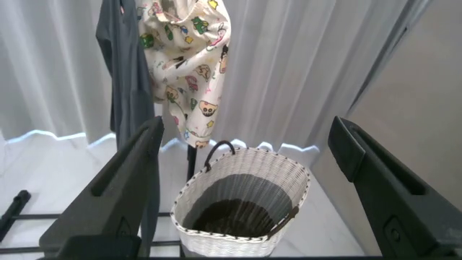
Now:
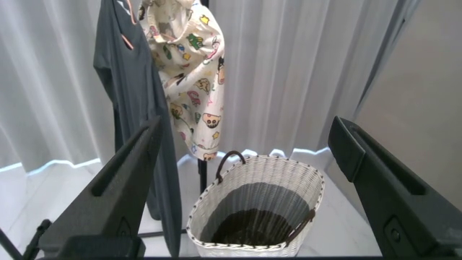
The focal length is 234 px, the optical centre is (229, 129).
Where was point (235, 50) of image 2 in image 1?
[236, 38]
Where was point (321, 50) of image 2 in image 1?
[322, 48]
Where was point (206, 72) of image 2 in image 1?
[207, 59]
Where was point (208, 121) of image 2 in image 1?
[205, 109]
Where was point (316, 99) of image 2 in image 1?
[310, 97]
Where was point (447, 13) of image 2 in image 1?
[449, 27]
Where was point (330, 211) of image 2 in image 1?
[311, 208]
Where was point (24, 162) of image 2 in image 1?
[3, 129]
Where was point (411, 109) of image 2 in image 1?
[401, 118]
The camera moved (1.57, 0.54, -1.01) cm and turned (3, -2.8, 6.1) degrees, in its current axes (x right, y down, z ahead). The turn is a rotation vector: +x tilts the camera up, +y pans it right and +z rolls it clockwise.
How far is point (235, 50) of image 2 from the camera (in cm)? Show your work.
Match in image 1: (236, 38)
Lens distortion: small
Corrected for the turn = (236, 38) rotated by (-3, 2.8, -6.1) degrees = (238, 51)
Disparity in x = 238 − 235 = 3 px, too small to triangulate
Estimated depth ≈ 124.8 cm
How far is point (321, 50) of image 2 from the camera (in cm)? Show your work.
Match in image 1: (322, 48)
Lens distortion: small
Corrected for the turn = (322, 48) rotated by (-3, 2.8, -6.1) degrees = (325, 50)
Disparity in x = 325 − 321 = 4 px, too small to triangulate
Estimated depth ≈ 133.5 cm
